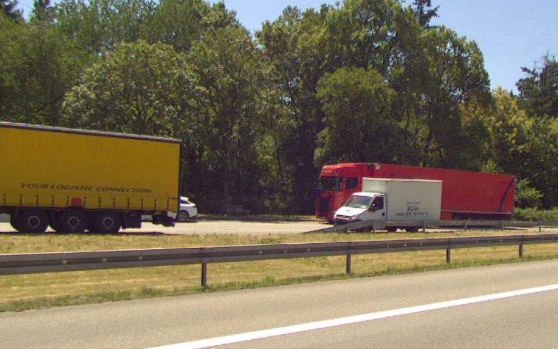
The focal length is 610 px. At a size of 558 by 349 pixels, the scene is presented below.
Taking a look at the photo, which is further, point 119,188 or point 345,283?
point 119,188

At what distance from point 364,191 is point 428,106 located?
23.8 meters

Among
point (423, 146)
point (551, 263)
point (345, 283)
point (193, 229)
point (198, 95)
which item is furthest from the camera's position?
point (423, 146)

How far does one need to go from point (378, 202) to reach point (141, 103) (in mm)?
15941

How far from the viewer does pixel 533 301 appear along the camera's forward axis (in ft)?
31.2

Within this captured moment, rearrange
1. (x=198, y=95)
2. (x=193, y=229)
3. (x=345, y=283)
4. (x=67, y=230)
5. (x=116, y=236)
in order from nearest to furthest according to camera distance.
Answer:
(x=345, y=283), (x=116, y=236), (x=67, y=230), (x=193, y=229), (x=198, y=95)

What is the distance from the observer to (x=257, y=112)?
147 ft

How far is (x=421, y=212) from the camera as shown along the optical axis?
1314 inches

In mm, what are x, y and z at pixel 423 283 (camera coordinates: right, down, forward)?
(2856, 2054, 11706)

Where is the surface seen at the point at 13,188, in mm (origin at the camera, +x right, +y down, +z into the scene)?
(-9474, 492, 21976)

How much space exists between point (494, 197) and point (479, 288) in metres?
36.2

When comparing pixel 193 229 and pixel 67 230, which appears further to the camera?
pixel 193 229

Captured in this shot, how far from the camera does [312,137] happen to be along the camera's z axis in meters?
54.6

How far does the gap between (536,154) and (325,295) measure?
69659 mm

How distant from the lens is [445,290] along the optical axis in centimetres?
1079

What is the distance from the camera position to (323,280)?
12320mm

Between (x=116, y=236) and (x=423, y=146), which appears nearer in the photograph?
(x=116, y=236)

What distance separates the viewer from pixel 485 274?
13.5 metres

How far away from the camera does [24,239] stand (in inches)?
760

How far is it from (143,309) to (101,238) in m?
12.4

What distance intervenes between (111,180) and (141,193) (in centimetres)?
130

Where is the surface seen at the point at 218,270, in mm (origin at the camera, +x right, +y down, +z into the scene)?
(-1746, 2681, 17492)

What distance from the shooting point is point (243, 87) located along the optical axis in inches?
1735
